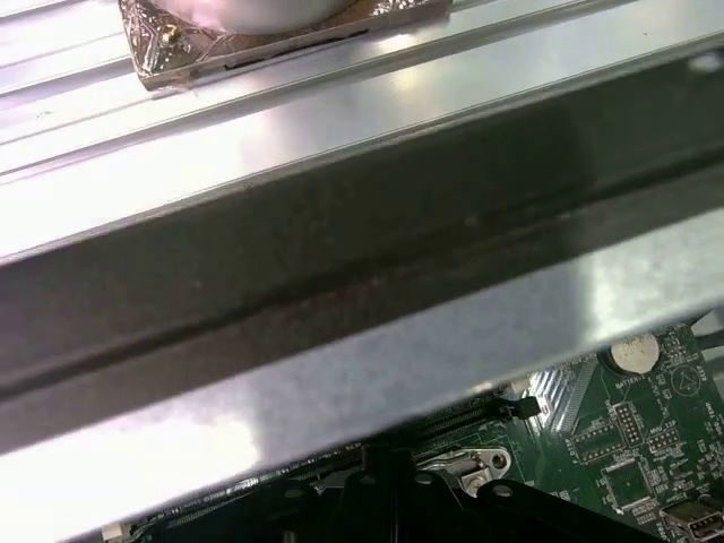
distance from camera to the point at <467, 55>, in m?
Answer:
Close to 0.228 metres.
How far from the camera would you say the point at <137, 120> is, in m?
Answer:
Its depth is about 0.216 metres.
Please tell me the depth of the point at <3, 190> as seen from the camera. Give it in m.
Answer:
It's about 0.206 metres away.
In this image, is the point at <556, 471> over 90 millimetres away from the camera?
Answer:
Yes
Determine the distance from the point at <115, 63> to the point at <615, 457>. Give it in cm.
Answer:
Close to 29.0 centimetres.
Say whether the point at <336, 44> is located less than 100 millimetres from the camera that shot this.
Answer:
No
